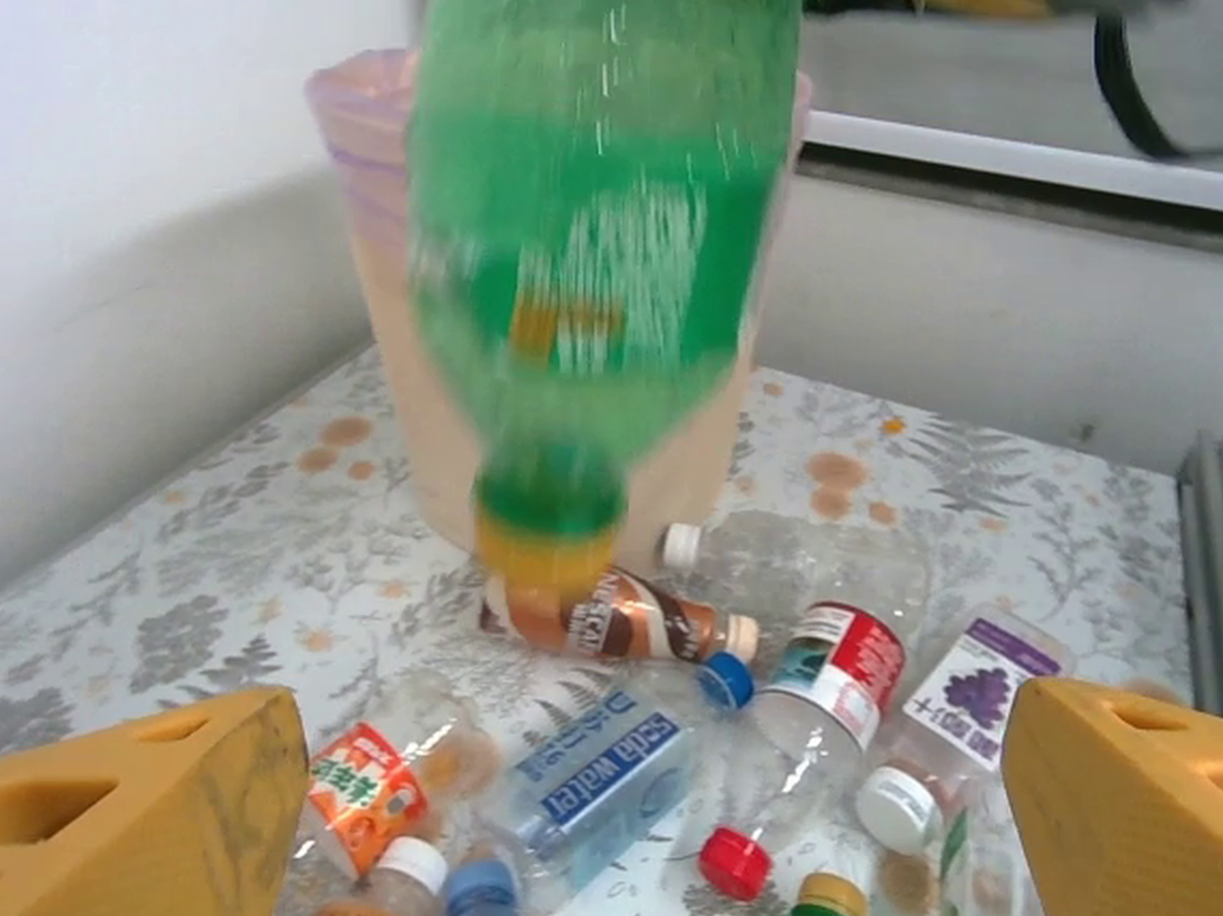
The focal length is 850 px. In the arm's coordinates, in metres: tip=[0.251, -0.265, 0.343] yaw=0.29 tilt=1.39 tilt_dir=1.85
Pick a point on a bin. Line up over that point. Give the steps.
Bin: pixel (367, 112)
Spot straight below the gripper: below the picture
Offset right in the picture ≈ -0.132 m
Offset up in the picture ≈ 0.361 m
Picture right, in the arm's axes = (cos(yaw), sin(yaw)) = (cos(0.29), sin(0.29)) = (0.958, 0.286)
Picture up, in the arm's axes = (-sin(yaw), cos(yaw)) = (-0.286, 0.958)
Move = offset right × picture right + offset up × picture up = -0.132 × (0.958, 0.286) + 0.361 × (-0.286, 0.958) = (-0.230, 0.308) m
Goal = tip + move = (0.251, -0.265) + (-0.230, 0.308) = (0.021, 0.043) m
Length of the move = √((-0.230)² + 0.308²) = 0.384 m
Already lined up (within 0.02 m)? 0.384 ≥ 0.02, so no
